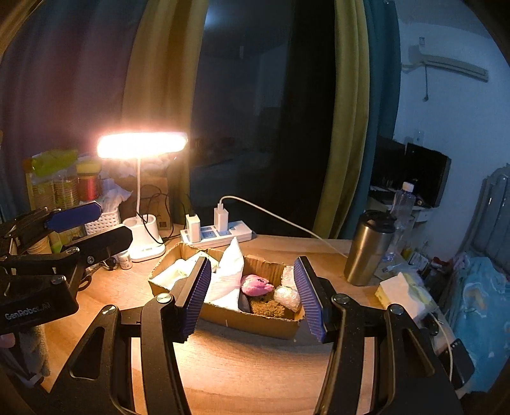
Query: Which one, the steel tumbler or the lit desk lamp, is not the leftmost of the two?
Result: The steel tumbler.
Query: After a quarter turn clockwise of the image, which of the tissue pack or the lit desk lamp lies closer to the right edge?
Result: The lit desk lamp.
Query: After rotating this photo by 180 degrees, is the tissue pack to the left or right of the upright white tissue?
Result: Left.
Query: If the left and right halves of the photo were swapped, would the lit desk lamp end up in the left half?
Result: No.
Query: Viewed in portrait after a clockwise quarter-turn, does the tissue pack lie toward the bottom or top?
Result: Bottom.
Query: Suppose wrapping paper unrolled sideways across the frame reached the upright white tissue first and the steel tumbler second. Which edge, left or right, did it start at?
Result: Left.
